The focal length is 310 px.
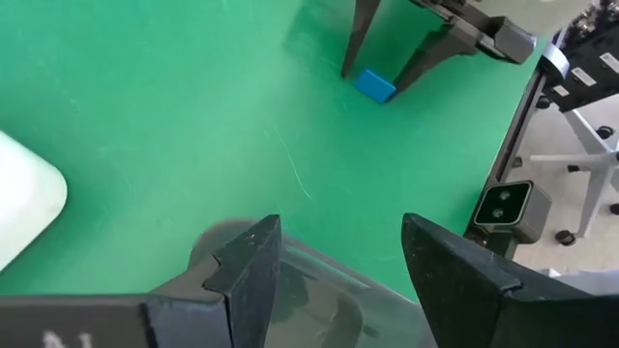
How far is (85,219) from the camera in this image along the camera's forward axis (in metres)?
0.202

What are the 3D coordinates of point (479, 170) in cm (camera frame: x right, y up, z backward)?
(16.2, 0.6, -30.2)

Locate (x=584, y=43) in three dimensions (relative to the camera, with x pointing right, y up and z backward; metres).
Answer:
(0.425, 0.208, -0.484)

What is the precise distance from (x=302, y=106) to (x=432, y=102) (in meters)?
0.132

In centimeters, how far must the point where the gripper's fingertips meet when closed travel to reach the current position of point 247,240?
3.9

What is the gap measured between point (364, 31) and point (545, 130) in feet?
4.754

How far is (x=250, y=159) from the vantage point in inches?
9.52

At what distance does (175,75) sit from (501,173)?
0.311 m

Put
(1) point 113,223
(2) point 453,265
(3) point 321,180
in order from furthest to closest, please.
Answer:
(3) point 321,180 → (1) point 113,223 → (2) point 453,265

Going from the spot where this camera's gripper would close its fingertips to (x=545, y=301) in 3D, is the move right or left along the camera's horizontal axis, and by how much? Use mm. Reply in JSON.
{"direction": "right", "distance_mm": 26}

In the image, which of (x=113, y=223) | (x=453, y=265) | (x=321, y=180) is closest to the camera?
(x=453, y=265)

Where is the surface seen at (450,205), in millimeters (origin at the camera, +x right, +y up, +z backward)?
(126, -26, -284)

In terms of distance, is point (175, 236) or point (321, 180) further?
point (321, 180)

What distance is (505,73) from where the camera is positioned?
1.111ft

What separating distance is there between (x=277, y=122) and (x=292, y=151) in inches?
1.06

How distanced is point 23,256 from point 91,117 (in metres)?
0.097

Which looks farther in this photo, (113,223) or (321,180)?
(321,180)

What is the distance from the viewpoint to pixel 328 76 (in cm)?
27.7

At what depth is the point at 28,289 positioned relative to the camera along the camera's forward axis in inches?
7.37

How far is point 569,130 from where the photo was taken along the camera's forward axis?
1367 mm

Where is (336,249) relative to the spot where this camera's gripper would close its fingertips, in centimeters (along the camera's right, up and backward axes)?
(0.9, -3.8, -13.6)

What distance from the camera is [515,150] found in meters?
0.321

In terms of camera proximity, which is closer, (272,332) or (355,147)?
(272,332)

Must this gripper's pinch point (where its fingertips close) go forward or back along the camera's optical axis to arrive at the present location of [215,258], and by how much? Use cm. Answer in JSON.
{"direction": "back", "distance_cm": 3.8}

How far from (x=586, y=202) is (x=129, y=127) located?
1650 mm

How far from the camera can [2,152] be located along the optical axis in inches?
6.21

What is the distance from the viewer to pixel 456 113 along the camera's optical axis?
0.309m
